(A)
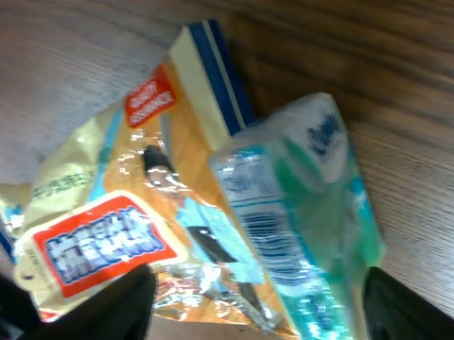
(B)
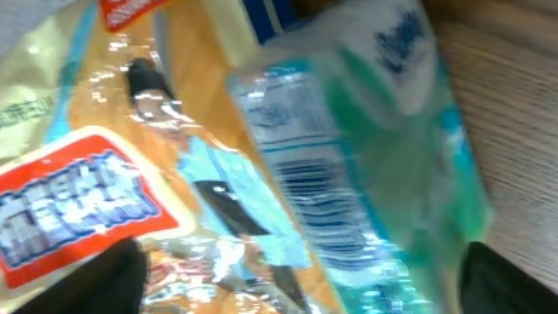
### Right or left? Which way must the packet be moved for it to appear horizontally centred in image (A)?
Right.

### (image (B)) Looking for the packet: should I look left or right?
Left.

